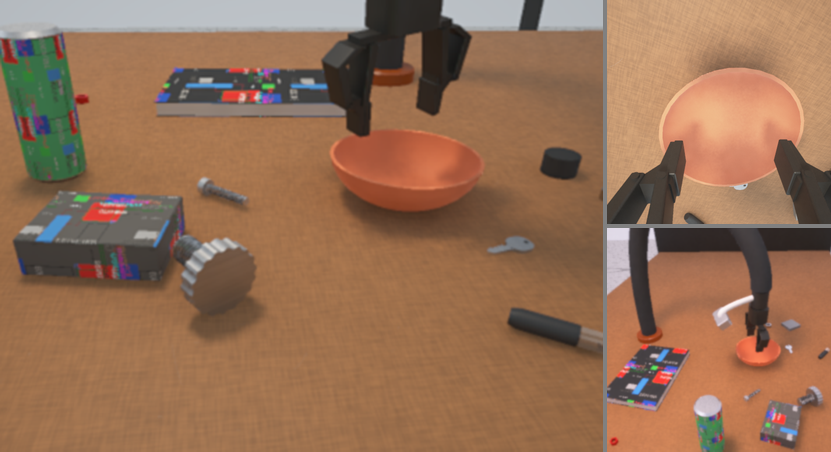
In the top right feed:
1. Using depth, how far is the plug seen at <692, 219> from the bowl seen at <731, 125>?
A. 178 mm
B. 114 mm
A.
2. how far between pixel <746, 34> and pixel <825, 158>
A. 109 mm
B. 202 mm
B.
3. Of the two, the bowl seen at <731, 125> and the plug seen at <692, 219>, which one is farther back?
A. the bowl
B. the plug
B.
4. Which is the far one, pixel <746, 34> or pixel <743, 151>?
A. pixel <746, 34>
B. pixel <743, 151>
B.
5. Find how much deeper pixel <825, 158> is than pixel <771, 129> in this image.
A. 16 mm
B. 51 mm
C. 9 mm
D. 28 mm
B.
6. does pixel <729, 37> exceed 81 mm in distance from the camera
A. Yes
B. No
A.
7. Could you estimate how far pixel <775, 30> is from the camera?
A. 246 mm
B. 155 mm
B.
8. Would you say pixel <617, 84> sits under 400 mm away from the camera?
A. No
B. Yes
B.
